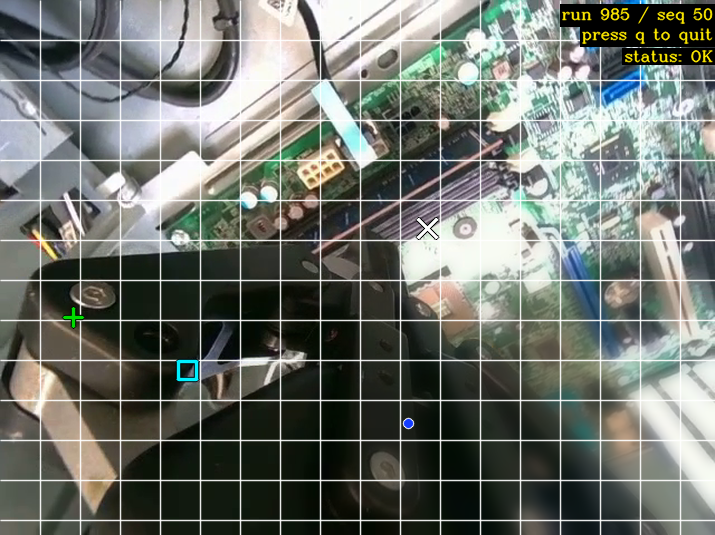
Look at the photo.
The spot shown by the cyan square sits 7cm from the camera.
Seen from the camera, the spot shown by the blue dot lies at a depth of 7cm.
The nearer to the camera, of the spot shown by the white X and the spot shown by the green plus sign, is the spot shown by the green plus sign.
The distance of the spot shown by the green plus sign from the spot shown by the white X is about 17cm.
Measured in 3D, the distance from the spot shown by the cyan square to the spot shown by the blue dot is 4cm.
